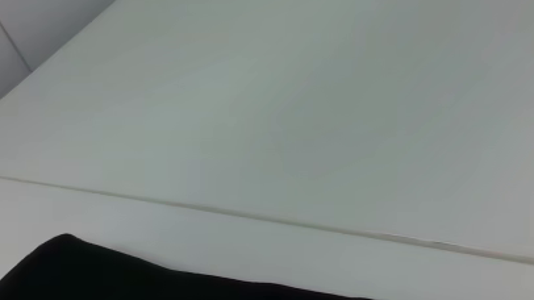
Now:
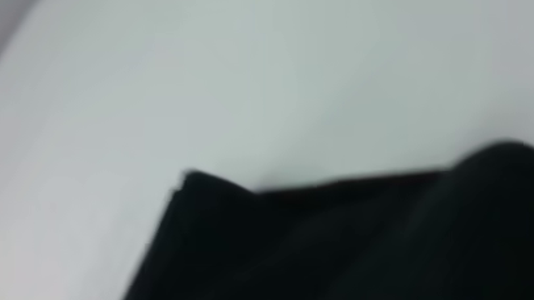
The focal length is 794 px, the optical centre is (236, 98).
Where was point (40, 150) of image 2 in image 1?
out of view
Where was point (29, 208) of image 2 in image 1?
out of view
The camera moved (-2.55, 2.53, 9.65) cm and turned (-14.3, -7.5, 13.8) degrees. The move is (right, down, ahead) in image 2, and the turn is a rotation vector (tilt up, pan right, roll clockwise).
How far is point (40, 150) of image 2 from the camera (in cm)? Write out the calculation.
In image 1: out of view, so can't triangulate
Estimated depth ~ 57.6 cm
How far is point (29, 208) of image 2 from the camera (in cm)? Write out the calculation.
In image 1: out of view, so can't triangulate
Estimated depth ~ 53.7 cm
